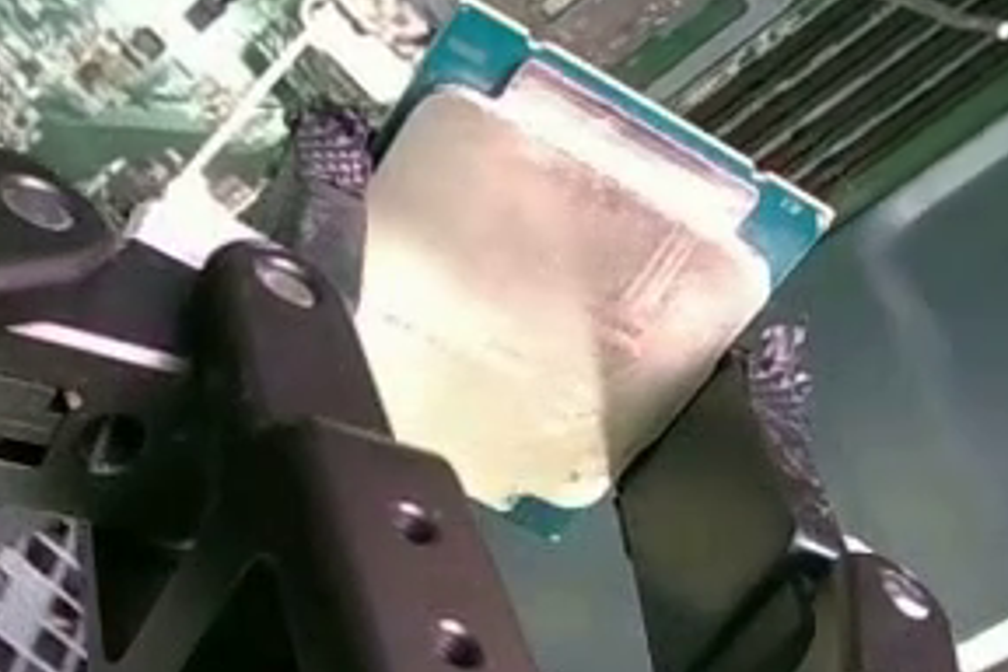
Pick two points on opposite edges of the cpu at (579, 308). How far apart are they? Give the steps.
Physical span ≈ 4.2 cm
Edges: (367, 176), (697, 382)
Span in the image = √((697 − 367)² + (382 − 176)²) = 389 px
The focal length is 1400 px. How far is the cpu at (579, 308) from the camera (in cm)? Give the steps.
Depth = focal length × physical span ÷ span in the image = 1400 × 4.2 ÷ 389 = 15.1 cm
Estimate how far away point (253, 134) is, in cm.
32.8
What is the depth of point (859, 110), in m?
0.315
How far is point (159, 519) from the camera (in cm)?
11.0
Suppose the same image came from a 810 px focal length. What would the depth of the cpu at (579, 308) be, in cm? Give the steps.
Depth = focal length × physical span ÷ span in the image = 810 × 4.2 ÷ 389 = 8.7 cm
